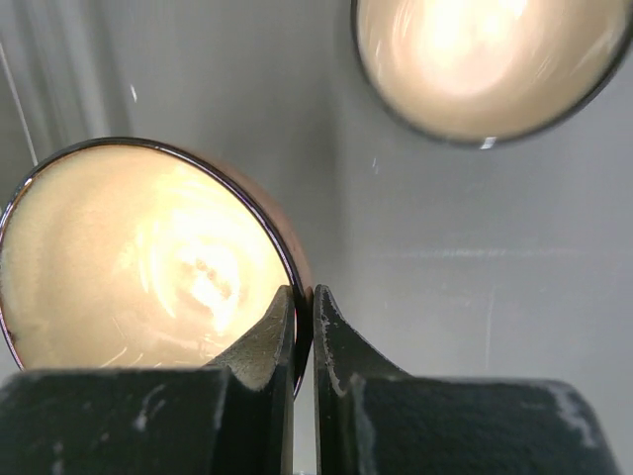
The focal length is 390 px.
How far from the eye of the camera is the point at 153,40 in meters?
0.272

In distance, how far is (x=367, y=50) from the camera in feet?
0.602

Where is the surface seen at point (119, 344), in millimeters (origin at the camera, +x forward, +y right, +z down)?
(177, -91, 48)

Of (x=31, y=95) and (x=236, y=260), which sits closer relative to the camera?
(x=236, y=260)

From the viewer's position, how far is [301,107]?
260 millimetres

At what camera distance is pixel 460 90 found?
0.647 feet

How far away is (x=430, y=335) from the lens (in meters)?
0.269

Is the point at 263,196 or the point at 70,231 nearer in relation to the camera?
the point at 263,196

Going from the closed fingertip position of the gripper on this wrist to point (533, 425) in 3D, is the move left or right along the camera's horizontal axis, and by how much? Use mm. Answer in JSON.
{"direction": "right", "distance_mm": 21}

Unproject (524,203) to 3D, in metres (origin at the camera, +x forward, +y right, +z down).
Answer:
(0.243, 0.132, -0.024)

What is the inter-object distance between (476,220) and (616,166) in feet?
0.279

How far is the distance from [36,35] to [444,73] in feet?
0.982

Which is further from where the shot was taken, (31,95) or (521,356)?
(31,95)

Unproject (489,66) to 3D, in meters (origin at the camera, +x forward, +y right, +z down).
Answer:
(0.195, 0.088, -0.088)

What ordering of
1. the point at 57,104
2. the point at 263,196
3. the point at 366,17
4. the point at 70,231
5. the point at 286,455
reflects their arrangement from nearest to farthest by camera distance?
1. the point at 286,455
2. the point at 263,196
3. the point at 70,231
4. the point at 366,17
5. the point at 57,104

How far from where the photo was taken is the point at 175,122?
10.99 inches

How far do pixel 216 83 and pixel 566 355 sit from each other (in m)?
0.300

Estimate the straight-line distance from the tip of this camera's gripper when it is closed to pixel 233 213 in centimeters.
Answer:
4.5

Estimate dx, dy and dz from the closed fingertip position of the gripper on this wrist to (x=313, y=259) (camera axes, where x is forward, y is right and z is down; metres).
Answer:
(0.128, 0.001, -0.007)

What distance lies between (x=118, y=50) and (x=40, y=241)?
0.613 feet

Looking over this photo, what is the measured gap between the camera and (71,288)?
0.555 ft

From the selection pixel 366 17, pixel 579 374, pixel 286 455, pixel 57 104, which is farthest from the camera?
pixel 57 104

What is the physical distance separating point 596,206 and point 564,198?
19mm

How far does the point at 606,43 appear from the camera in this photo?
16.7 centimetres

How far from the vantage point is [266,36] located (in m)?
0.256

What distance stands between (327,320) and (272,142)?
18.8cm

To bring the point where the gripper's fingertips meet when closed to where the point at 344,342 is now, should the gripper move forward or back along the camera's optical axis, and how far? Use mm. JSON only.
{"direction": "back", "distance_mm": 59}
